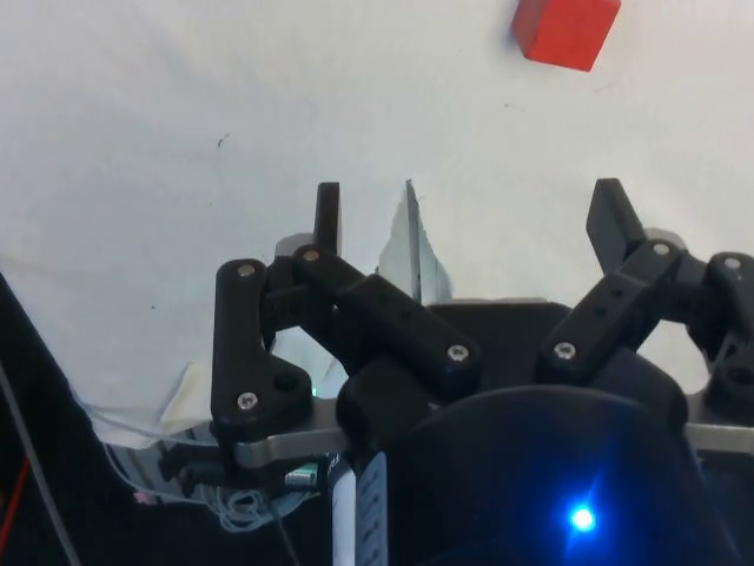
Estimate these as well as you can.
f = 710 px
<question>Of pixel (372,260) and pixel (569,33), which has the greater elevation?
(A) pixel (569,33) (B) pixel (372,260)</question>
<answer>A</answer>
